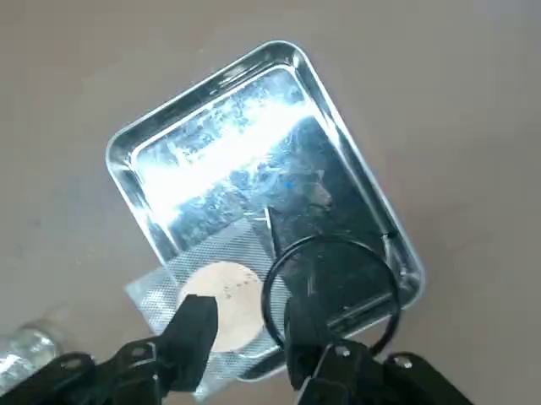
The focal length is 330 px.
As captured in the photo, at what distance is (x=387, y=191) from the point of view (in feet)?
0.998

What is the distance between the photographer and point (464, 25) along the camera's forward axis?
29.0 centimetres

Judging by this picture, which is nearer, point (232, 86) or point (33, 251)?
point (232, 86)

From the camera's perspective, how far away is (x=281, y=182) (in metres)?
0.310

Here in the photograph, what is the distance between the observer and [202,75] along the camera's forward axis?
0.307 meters

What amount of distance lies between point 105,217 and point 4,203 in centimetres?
10.7

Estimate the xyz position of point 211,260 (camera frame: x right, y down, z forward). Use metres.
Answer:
(-0.058, 0.051, 0.308)

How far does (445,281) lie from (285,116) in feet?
0.711

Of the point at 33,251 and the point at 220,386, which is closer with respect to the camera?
the point at 220,386

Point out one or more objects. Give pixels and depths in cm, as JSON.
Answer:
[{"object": "gauze mat", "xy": [233, 245], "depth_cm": 31.2}, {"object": "tripod", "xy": [331, 291], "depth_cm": 31.4}]

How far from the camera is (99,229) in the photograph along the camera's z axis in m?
0.325

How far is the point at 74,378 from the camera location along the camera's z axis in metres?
0.084

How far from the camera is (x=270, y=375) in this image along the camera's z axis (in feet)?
1.008

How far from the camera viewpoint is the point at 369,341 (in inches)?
12.46

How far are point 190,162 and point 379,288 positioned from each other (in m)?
0.218

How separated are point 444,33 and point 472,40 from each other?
0.026 m

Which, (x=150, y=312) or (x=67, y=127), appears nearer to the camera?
(x=150, y=312)

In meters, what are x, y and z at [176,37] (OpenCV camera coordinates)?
(-0.091, -0.159, 0.305)
